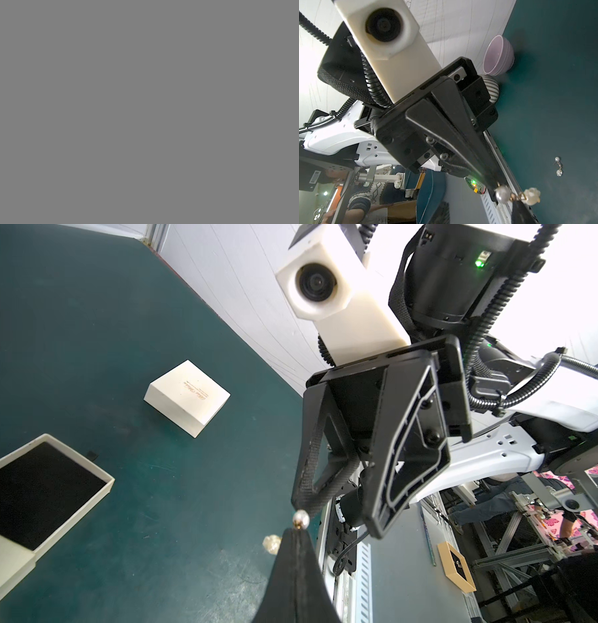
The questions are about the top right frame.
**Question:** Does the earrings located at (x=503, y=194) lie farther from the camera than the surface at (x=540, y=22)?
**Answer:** no

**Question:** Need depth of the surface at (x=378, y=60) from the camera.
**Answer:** 13 cm or so.

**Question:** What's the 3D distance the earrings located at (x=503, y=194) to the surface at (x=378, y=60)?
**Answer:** Estimated: 11 cm.

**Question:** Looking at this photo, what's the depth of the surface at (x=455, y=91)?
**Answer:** I'd say 13 cm.

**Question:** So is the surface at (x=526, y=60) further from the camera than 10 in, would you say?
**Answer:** yes

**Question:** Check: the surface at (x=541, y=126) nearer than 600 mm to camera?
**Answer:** yes

